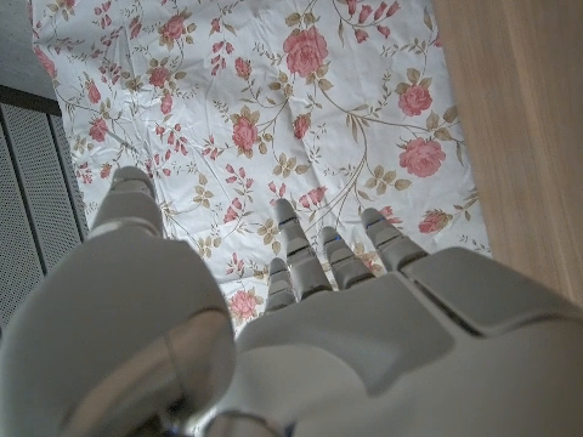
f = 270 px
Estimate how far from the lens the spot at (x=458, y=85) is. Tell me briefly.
0.409 meters, roughly.
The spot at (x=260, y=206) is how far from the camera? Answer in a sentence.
It's roughly 0.552 meters from the lens.
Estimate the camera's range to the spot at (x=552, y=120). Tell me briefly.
Maybe 0.243 meters.
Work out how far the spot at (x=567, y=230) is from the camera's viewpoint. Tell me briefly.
0.257 meters, roughly.
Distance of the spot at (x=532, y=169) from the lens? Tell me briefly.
Depth: 0.285 meters.
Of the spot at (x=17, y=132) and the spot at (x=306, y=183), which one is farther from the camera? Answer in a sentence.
That's the spot at (x=17, y=132).
